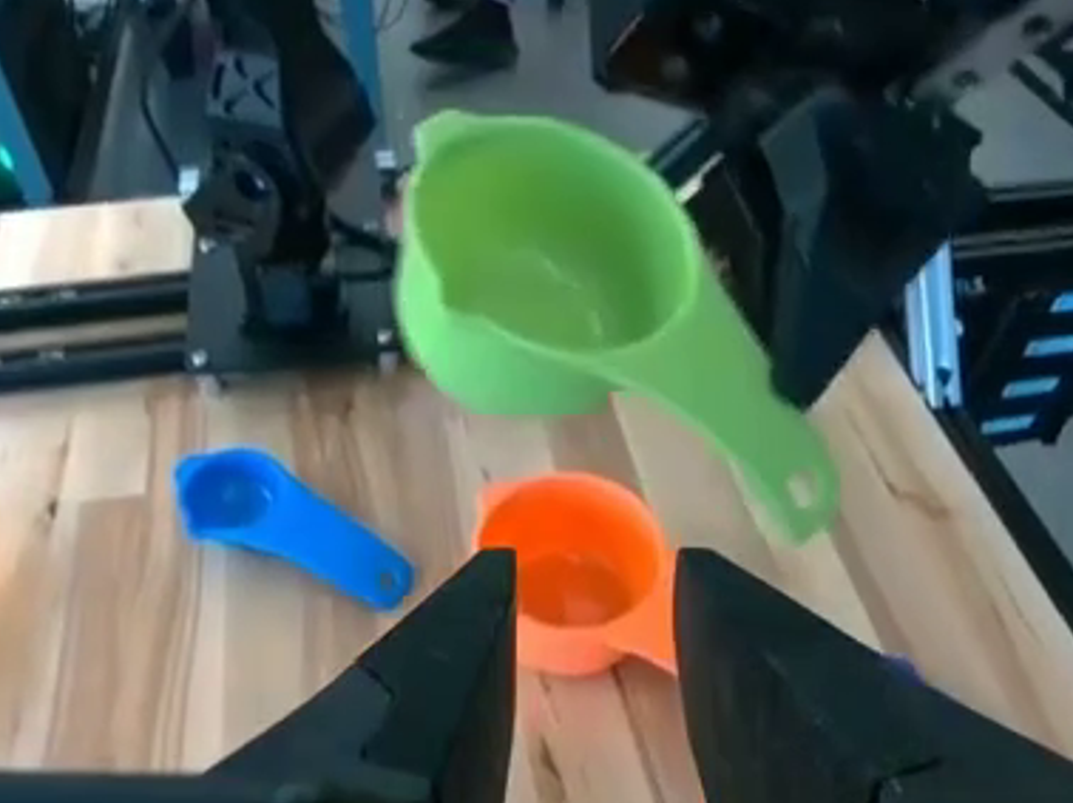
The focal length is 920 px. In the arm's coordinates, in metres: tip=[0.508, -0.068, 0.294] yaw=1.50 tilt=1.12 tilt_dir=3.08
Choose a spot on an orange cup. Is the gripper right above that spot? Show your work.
Orange cup: at (571, 568)
Spot straight below the gripper: below the image
Error right in the image ≈ 0.008 m
Error up in the image ≈ 0.207 m
Image right, in the arm's axes = (cos(yaw), sin(yaw)) = (cos(1.50), sin(1.50)) = (0.071, 0.997)
Image up, in the arm's axes = (-sin(yaw), cos(yaw)) = (-0.997, 0.071)
Move = error right × image right + error up × image up = 0.008 × (0.071, 0.997) + 0.207 × (-0.997, 0.071) = (-0.206, 0.023) m
Goal = tip + move = (0.508, -0.068) + (-0.206, 0.023) = (0.302, -0.045) m
Length of the move = √((-0.206)² + 0.023²) = 0.207 m
Lined up (within 0.02 m)? 0.207 ≥ 0.02, so no
